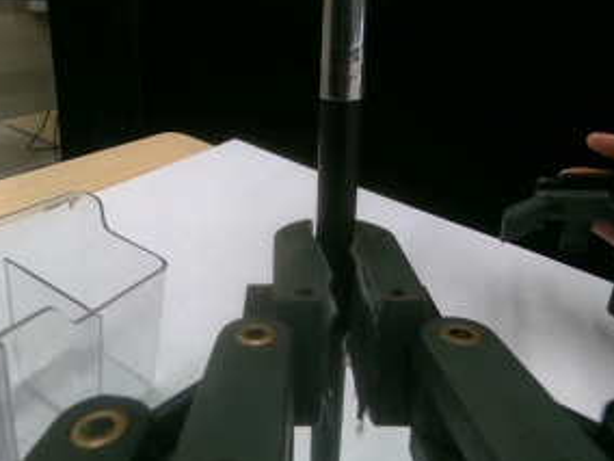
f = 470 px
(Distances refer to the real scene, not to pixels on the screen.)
Input: Checking: how far is the point at (305, 100) from the point at (219, 130)?
Output: It comes to 296 mm.
Input: Estimate depth: the point at (558, 234).
Output: Its depth is about 1067 mm.
Input: Tell me: the point at (219, 130) or the point at (340, 273), which is nearer the camera?
Output: That's the point at (340, 273).
Input: Tell me the distance between the camera and the point at (398, 275).
Output: It's about 84 mm away.
Input: Determine whether the point at (107, 167) is located at a distance greater than 300 mm from the camera.
Output: yes
Input: Please determine how far apart the point at (558, 234) and the point at (122, 63) are.
Output: The distance is about 1217 mm.
Input: how far apart the point at (107, 167) and the point at (398, 275)
Output: Roughly 506 mm.
Input: What distance separates the point at (305, 100) from the camera?
Output: Estimated at 1215 mm.
